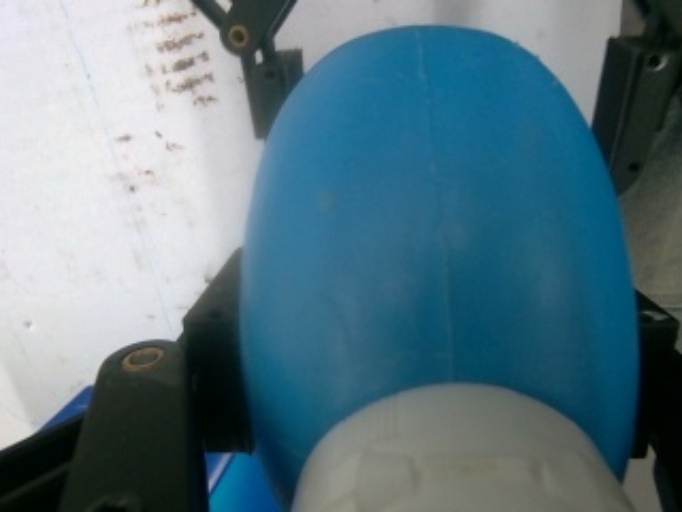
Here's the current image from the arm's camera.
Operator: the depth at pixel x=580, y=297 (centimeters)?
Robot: 6.5 cm
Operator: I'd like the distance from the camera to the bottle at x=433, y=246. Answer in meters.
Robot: 0.066 m
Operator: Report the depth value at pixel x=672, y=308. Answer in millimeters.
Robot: 359 mm
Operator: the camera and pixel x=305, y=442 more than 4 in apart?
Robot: no
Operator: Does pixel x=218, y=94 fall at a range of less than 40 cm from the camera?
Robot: yes
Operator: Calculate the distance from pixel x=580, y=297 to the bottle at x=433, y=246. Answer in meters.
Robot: 0.023 m
